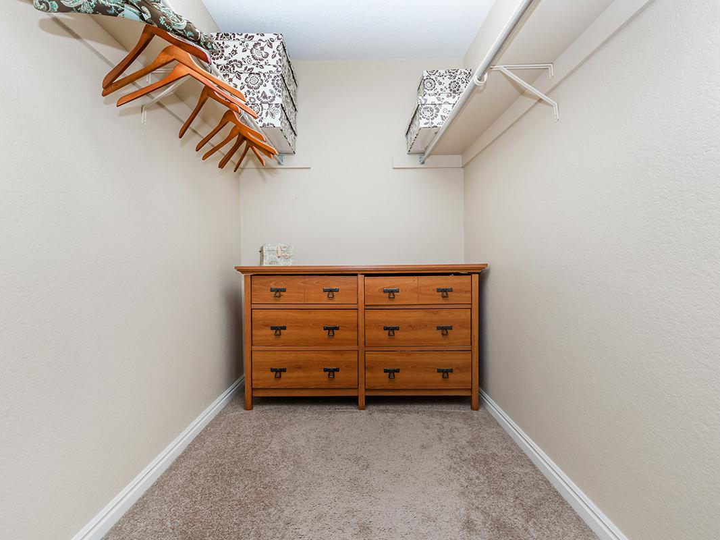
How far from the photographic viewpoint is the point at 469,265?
6.84ft

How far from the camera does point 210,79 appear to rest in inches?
47.1

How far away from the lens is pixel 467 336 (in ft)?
7.04

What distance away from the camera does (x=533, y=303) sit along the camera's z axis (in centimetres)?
161

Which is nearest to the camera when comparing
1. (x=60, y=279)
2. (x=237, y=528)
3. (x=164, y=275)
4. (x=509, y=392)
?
(x=60, y=279)

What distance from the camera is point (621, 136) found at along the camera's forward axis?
1.07 metres

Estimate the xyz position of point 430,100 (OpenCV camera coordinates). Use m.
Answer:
(0.42, -1.00, 2.08)

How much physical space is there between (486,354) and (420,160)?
142 cm

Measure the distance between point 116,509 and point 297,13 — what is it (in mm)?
2489

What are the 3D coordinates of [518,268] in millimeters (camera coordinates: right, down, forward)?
(796, -8, 1767)

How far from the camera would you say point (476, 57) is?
2.24 m

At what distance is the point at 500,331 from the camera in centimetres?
200

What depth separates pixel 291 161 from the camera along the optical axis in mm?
2566

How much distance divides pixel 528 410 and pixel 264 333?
1.49 m

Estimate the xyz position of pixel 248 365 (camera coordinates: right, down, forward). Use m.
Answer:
(-0.68, 0.58, 2.13)

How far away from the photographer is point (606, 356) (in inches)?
44.5

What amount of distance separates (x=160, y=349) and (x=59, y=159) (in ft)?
2.68

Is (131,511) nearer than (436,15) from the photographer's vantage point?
Yes

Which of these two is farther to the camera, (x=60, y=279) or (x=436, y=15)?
(x=436, y=15)

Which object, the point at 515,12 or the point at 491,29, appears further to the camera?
the point at 491,29

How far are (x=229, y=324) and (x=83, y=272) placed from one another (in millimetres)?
1283

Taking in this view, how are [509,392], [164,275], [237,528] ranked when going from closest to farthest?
[237,528]
[164,275]
[509,392]

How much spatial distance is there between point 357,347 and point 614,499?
1.35 metres
